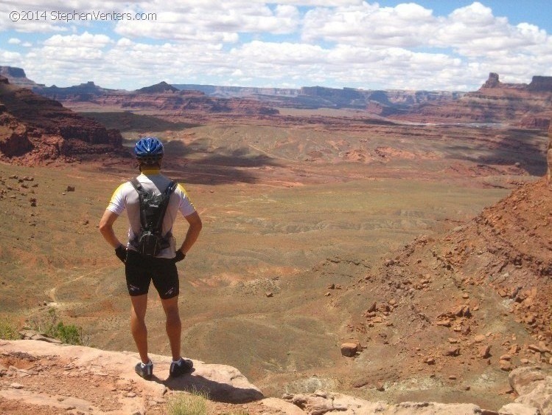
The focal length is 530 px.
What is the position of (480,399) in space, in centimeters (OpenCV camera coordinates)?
(455, 428, 1185)

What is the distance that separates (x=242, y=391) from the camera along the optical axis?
6304mm

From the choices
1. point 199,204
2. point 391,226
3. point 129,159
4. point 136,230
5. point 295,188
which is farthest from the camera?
point 129,159

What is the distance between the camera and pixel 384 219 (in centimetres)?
4244

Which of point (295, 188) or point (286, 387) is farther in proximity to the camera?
point (295, 188)

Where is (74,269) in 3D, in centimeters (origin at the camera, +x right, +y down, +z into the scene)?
(-1099, 339, 2890)

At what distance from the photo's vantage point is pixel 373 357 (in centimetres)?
1630

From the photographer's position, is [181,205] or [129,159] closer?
[181,205]

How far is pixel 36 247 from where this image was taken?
30.0 metres

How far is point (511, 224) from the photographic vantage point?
1724 cm

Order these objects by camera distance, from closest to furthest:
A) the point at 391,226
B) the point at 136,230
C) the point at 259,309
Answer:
1. the point at 136,230
2. the point at 259,309
3. the point at 391,226

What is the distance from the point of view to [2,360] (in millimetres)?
6142

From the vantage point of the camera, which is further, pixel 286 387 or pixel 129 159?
pixel 129 159

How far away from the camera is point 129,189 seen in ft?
19.3

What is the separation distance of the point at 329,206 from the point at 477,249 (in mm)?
31572

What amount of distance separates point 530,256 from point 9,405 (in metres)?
14.5

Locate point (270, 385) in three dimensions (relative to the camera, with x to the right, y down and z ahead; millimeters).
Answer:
(-142, 4892, 14601)

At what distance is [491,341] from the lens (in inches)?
558

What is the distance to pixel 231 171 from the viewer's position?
78808mm

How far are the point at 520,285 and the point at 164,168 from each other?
63.8 metres

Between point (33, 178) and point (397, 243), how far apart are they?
3087 centimetres

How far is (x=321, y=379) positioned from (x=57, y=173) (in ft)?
161

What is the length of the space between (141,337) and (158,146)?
2.29 metres
